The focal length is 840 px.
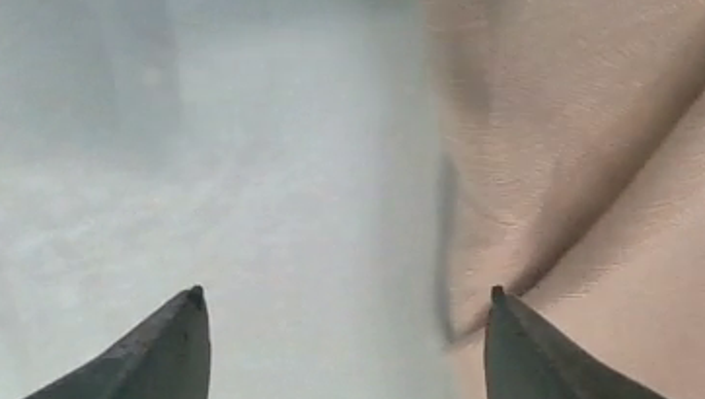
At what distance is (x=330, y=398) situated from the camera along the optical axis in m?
0.218

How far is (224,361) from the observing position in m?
0.199

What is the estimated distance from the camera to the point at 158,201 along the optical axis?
0.168m

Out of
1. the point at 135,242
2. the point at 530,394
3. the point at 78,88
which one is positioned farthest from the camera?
the point at 135,242

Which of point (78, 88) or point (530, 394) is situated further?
point (78, 88)

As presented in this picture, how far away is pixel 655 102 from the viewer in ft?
0.545

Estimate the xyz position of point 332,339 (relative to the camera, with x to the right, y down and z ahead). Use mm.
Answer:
(-5, 34, 205)

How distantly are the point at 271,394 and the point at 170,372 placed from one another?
0.098 m

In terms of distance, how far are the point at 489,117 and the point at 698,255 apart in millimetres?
65

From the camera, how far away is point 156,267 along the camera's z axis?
17.7 centimetres

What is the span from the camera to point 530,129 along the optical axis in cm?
16.2

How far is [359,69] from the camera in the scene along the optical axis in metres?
0.164

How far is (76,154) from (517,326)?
0.087m

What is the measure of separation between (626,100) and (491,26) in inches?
1.45

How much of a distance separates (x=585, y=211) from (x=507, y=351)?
0.060 m

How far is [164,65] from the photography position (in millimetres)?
152

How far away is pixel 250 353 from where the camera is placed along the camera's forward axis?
200 mm

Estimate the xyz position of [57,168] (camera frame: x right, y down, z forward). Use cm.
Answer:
(-5.5, -0.6, 15.7)

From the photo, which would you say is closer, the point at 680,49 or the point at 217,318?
the point at 680,49

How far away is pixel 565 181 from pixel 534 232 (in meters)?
0.012

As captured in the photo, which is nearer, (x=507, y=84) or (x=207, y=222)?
(x=507, y=84)

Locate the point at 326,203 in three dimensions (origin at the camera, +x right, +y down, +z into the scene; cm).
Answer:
(-0.6, 0.1, 18.1)

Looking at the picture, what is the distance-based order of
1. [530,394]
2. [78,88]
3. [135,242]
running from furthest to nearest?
[135,242] > [78,88] > [530,394]
